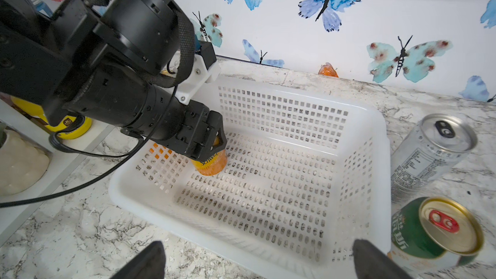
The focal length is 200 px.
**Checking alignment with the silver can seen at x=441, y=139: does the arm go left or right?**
Looks like right.

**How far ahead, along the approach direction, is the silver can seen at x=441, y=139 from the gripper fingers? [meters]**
0.139 m from the fingertips.

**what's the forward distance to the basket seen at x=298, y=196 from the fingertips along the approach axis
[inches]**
Looks like 8.1 in.

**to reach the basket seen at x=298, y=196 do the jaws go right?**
Yes.

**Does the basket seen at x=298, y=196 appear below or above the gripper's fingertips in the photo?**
The basket seen at x=298, y=196 appears above the gripper's fingertips in the photo.

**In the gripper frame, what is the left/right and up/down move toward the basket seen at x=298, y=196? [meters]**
Go 0.075 m to the right and 0.145 m down.

